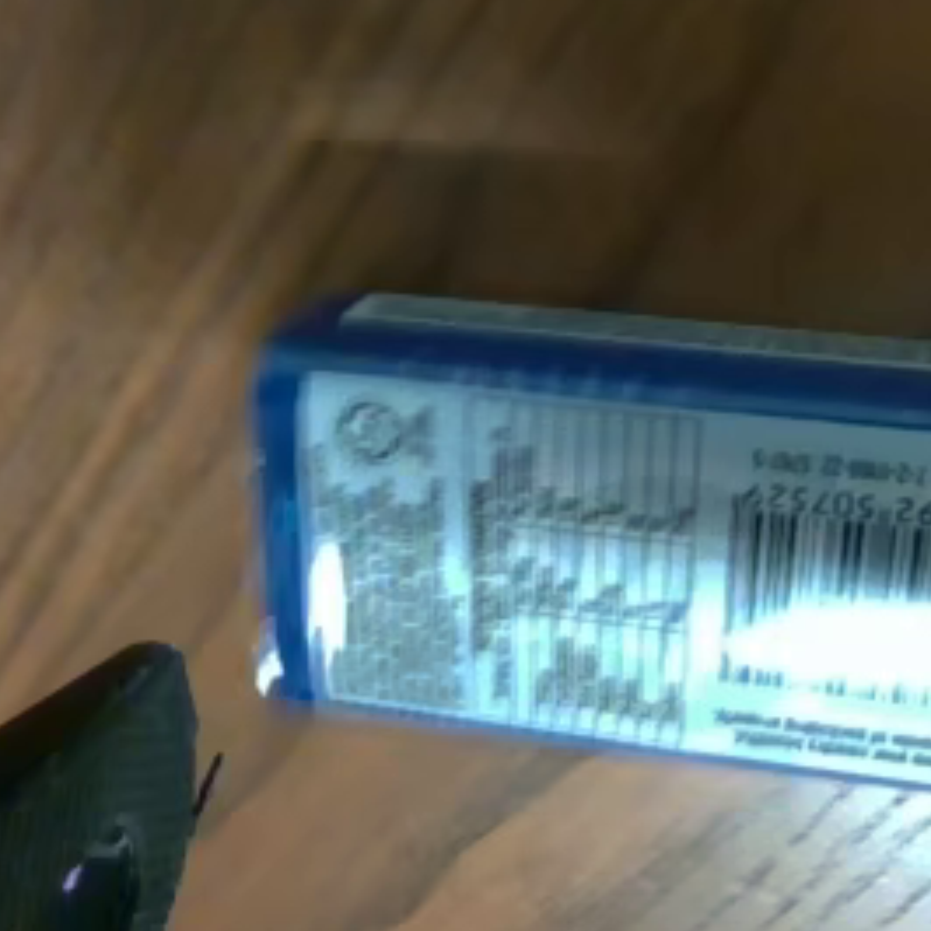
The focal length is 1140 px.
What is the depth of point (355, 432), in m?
0.100
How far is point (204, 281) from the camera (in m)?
0.124
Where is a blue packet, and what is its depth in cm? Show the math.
Position in the image: (680, 537)
Edge pixels: (669, 751), (710, 323)
Size in the image = √((710 - 669)² + (751 - 323)²) = 430 px
Actual size ≈ 4.0 cm
Depth = focal length × actual size / size in the image = 1140 × 4.0 / 430 = 10.6 cm
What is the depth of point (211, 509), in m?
0.134
